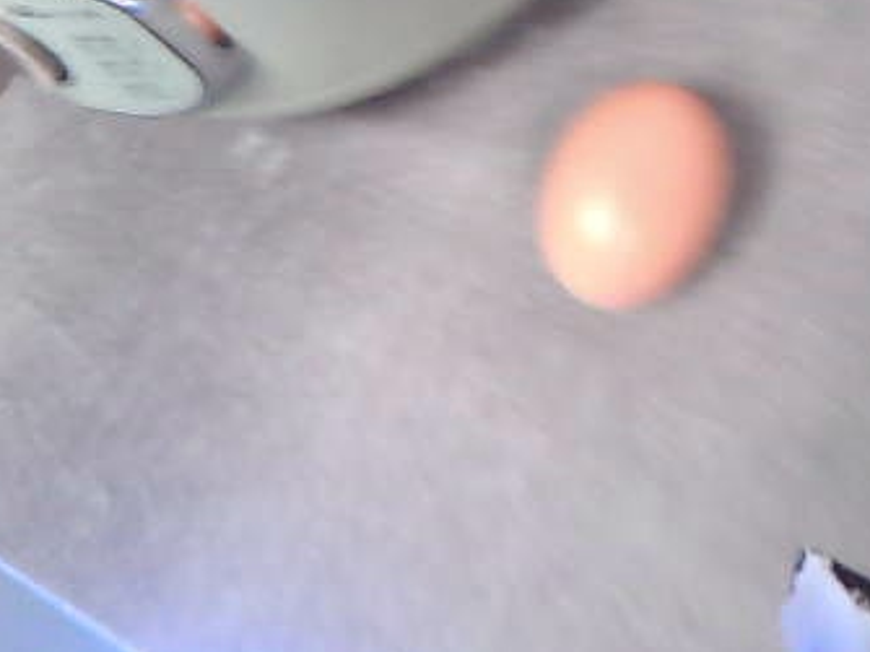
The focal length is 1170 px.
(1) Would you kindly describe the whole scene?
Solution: A single brown egg lies on a grey surface towards the upper right. Part of a rounded, pale grey-green object with a light panel on it shows at the top left. There is a bluish edge at the bottom left and a small white and dark piece at the lower right.
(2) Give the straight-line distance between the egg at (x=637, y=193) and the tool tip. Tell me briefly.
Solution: I estimate 180 millimetres.
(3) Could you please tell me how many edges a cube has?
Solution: 12 edges
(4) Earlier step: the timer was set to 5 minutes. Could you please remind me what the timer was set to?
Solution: 5 minutes
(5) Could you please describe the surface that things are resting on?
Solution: It is a greyish, slightly mottled flat surface, like a countertop or tabletop.
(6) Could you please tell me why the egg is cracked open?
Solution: It isn't cracked; it looks whole.
